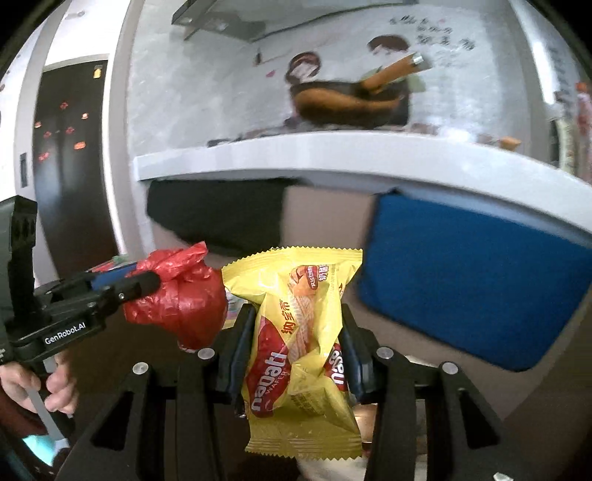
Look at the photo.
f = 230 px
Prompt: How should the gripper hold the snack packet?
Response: Grip it gently so that the contents aren't crushed and the wrapper doesn't burst.

Prompt: Tell me how far into the scene the spot at pixel x=127, y=141 sits, measured from the camera.
Response: I'd say 684 mm.

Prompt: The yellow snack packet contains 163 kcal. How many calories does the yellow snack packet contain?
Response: The yellow snack packet contains 163 kcal.

Prompt: For the spot at pixel x=367, y=362 and the yellow wrapper at x=300, y=333, whose distance to the camera is larger?
Response: The yellow wrapper at x=300, y=333 sits farther back.

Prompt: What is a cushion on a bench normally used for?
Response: It is normally used to make sitting or leaning back more comfortable.

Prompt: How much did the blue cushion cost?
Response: I can't tell its price from the photo.

Prompt: Please tell me the depth of the spot at pixel x=120, y=368 as seen from the camera.
Response: About 293 mm.

Prompt: Tell me the distance between the camera and the spot at pixel x=456, y=182.
Response: Somewhere near 197 mm.

